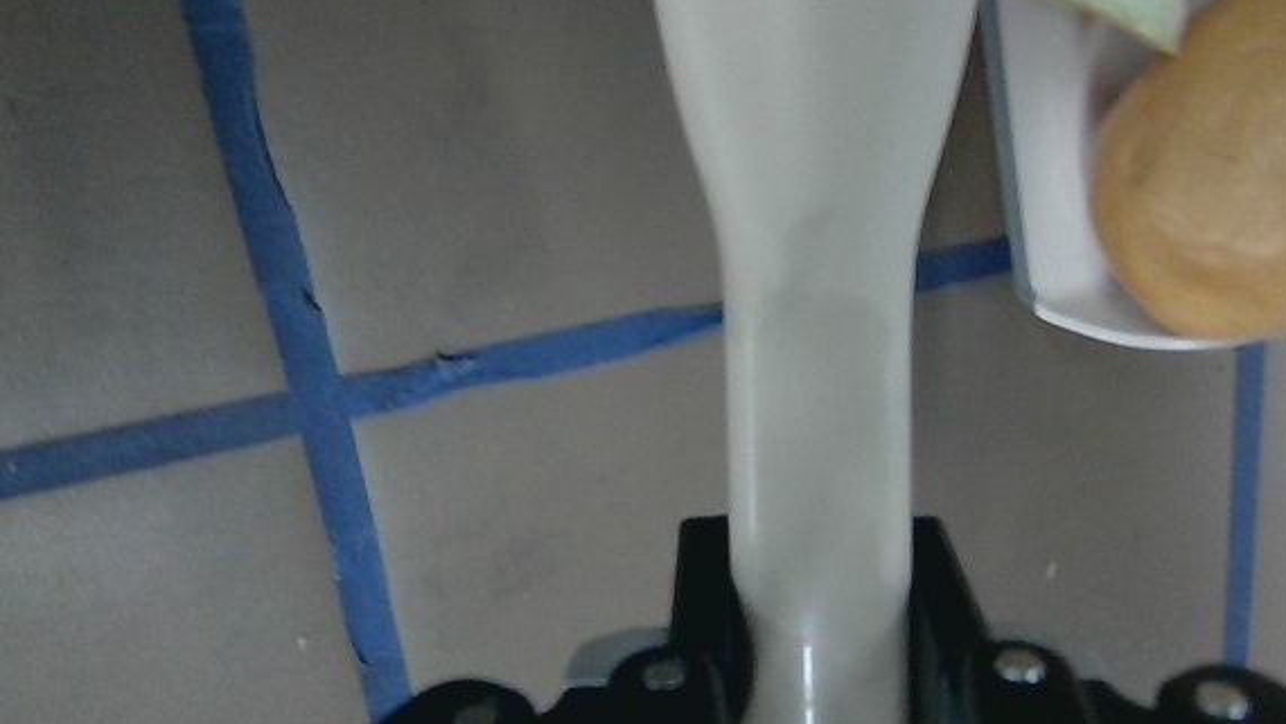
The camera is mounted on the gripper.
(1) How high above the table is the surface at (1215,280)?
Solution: It's 45 mm up.
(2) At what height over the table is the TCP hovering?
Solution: The drop is 84 mm.
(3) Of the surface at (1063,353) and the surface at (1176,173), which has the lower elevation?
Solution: It's the surface at (1063,353).
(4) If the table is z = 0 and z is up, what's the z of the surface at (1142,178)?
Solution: Its height is 31 mm.
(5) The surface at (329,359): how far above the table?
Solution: Its height is 0 mm.
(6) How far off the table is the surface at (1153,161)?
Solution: It's 32 mm up.
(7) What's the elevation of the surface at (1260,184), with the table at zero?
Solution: Its height is 48 mm.
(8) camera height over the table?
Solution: It's 213 mm up.
